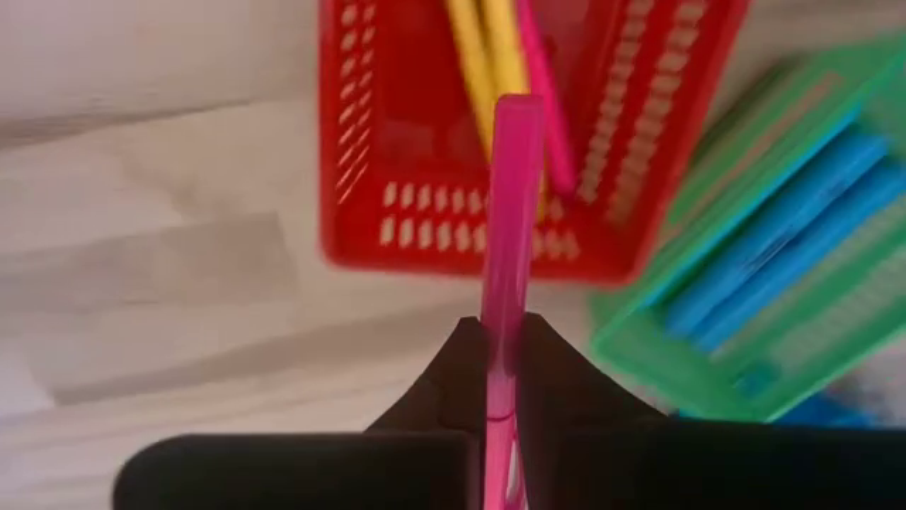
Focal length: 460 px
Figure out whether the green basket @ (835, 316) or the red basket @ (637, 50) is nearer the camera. red basket
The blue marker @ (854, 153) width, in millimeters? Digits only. 19
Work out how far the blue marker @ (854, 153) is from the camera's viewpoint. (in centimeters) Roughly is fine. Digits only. 20
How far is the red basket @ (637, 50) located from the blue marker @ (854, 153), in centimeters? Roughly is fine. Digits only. 12
